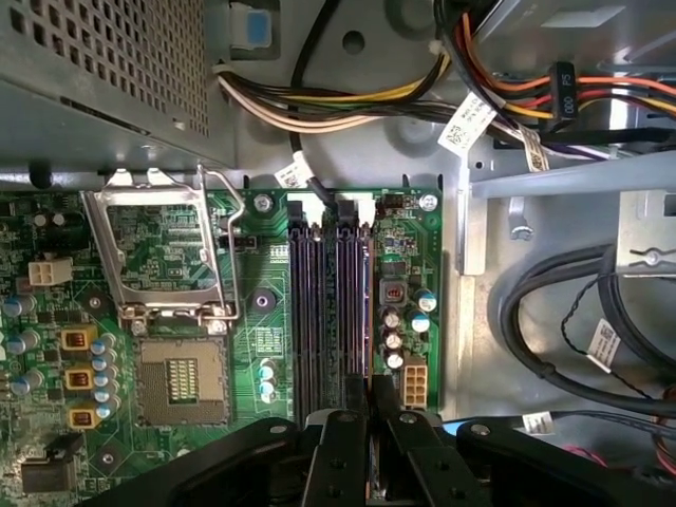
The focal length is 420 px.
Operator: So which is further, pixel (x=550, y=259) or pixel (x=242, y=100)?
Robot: pixel (x=550, y=259)
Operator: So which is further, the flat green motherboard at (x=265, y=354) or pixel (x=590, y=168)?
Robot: the flat green motherboard at (x=265, y=354)
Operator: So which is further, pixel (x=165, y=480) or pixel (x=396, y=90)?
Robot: pixel (x=396, y=90)
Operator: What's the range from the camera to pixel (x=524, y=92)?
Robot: 15.8 cm
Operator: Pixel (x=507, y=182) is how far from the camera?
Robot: 14.4 cm
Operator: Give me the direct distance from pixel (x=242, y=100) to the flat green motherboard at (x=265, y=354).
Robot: 11.0 cm
